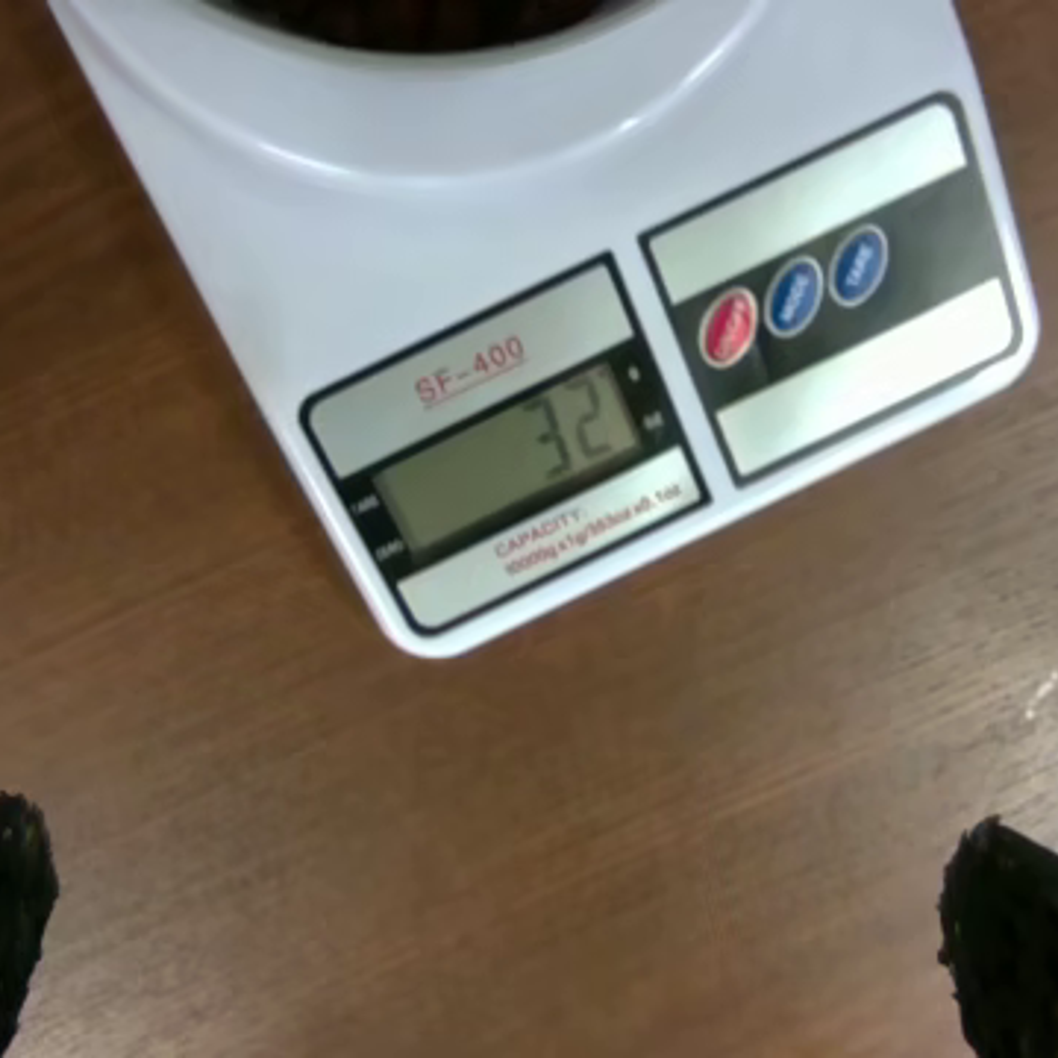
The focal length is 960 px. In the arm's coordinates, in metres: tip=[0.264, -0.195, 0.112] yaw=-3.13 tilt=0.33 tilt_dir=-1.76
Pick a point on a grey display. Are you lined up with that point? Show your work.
Grey display: pixel (545, 442)
Spot straight below the gripper: (477, 629)
Offset right in the picture ≈ 0.012 m
Offset up in the picture ≈ 0.039 m
Picture right, in the arm's axes = (cos(yaw), sin(yaw)) = (cos(-3.13), sin(-3.13)) = (-1.000, -0.012)
Picture up, in the arm's axes = (-sin(yaw), cos(yaw)) = (0.012, -1.000)
Move = offset right × picture right + offset up × picture up = 0.012 × (-1.000, -0.012) + 0.039 × (0.012, -1.000) = (-0.012, -0.039) m
Goal = tip + move = (0.264, -0.195) + (-0.012, -0.039) = (0.252, -0.234) m
Distance to move = √((-0.012)² + (-0.039)²) = 0.041 m
Lined up (within 0.02 m)? 0.041 ≥ 0.02, so no
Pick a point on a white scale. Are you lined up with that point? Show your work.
White scale: pixel (609, 260)
Spot straight below the gripper: (477, 629)
Offset right in the picture ≈ 0.025 m
Offset up in the picture ≈ 0.075 m
Picture right, in the arm's axes = (cos(yaw), sin(yaw)) = (cos(-3.13), sin(-3.13)) = (-1.000, -0.012)
Picture up, in the arm's axes = (-sin(yaw), cos(yaw)) = (0.012, -1.000)
Move = offset right × picture right + offset up × picture up = 0.025 × (-1.000, -0.012) + 0.075 × (0.012, -1.000) = (-0.024, -0.075) m
Goal = tip + move = (0.264, -0.195) + (-0.024, -0.075) = (0.240, -0.270) m
Distance to move = √((-0.024)² + (-0.075)²) = 0.079 m
Lined up (within 0.02 m)? 0.079 ≥ 0.02, so no
